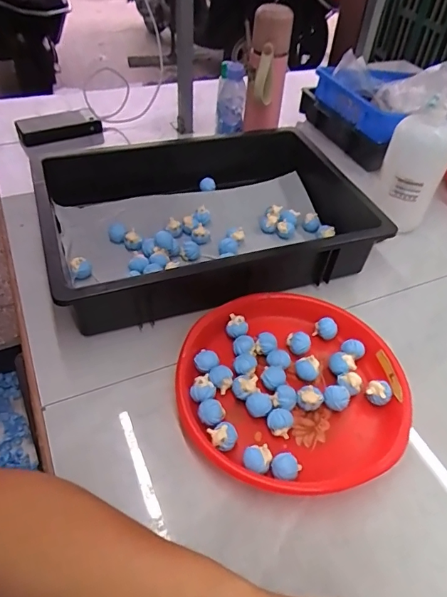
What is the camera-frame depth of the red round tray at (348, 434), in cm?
50.4
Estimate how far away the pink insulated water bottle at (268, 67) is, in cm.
76.8
